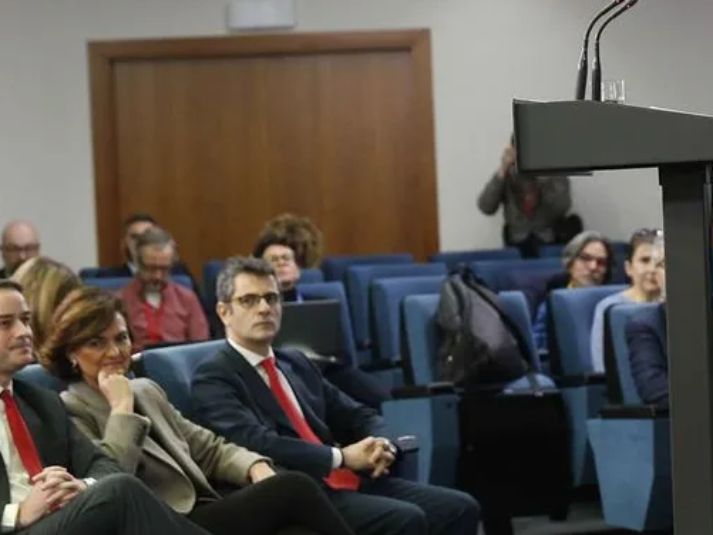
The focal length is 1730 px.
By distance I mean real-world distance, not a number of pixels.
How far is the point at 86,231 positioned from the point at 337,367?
5309 millimetres

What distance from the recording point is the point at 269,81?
10.0 m

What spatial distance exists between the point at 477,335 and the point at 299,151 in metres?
4.75

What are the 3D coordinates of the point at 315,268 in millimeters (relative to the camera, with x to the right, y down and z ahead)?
(-181, 3, 7664)

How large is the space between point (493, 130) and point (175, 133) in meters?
1.84

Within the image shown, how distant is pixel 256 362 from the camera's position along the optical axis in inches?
169

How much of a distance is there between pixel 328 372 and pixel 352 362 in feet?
5.35

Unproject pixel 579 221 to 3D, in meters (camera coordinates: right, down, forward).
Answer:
(1.29, -0.27, 9.95)

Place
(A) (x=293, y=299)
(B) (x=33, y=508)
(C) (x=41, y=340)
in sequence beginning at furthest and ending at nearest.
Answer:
(A) (x=293, y=299) > (C) (x=41, y=340) > (B) (x=33, y=508)

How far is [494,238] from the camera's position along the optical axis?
10133 millimetres

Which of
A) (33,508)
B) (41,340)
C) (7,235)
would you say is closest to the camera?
(33,508)

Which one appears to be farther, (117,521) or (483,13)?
(483,13)

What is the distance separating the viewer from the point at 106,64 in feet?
32.2

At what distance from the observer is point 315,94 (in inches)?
395

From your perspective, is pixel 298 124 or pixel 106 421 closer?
pixel 106 421

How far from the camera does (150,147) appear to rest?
9.98m

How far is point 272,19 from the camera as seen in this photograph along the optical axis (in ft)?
32.3

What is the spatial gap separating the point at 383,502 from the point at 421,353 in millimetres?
1649

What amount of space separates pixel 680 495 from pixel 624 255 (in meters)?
6.88

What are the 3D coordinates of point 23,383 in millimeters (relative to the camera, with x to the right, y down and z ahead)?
(-690, 241, 3642)

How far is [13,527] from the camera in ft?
11.0

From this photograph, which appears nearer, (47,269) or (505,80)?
(47,269)

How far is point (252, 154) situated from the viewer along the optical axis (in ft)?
33.0
